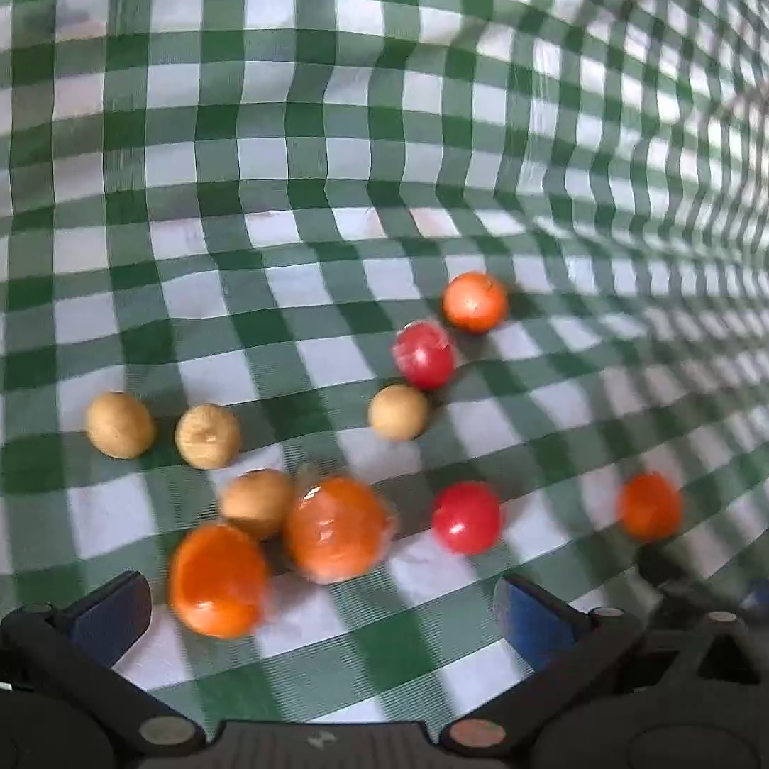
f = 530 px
Q1. Can I get the width of the wrapped orange located at (335, 528) in m?
A1. ~0.038 m

Q2. depth of the tan fruit located at (257, 504)
Report lengths in m.
A2. ~0.187 m

Q3. closer to camera: the green-and-white checked cloth located at (268, 189) or the wrapped orange located at (335, 528)?
A3. the wrapped orange

